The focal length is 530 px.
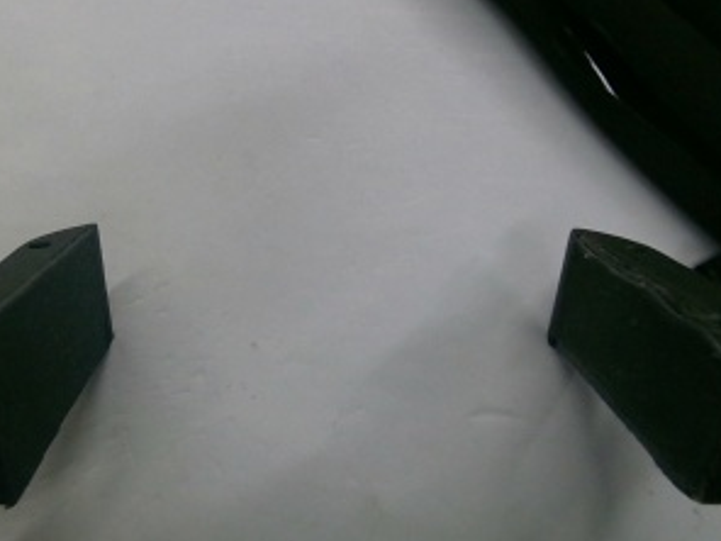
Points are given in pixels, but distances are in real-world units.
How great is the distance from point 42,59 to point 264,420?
103 millimetres

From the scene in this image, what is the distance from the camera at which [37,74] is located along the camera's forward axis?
119 millimetres

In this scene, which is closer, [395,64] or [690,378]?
[690,378]

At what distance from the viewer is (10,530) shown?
0.079 meters

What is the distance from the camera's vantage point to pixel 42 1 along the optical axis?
12.9cm

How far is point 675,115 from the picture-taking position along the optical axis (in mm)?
130

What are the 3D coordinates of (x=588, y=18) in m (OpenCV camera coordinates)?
(0.057, -0.063, 0.140)

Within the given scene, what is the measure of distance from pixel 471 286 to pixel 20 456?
0.083 meters

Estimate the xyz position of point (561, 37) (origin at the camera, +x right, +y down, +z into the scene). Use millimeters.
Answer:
(51, -60, 142)

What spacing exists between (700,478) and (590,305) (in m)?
0.028

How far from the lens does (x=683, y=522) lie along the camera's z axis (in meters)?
0.096

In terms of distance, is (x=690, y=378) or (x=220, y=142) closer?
(x=690, y=378)

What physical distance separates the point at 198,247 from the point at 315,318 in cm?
2.8

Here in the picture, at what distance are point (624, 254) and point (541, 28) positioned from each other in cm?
8.4

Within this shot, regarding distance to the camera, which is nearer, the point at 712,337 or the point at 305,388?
the point at 712,337

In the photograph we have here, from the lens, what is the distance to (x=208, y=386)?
0.094 metres

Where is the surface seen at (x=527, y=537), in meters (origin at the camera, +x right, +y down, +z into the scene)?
(0.027, 0.044, 0.091)

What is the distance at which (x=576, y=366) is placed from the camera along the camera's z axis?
0.096 meters

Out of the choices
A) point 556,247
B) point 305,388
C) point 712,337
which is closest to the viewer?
point 712,337

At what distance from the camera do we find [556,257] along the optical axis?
116 millimetres

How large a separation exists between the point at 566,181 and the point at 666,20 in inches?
1.76

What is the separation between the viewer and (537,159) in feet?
0.415

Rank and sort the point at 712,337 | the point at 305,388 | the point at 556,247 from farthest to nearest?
the point at 556,247
the point at 305,388
the point at 712,337
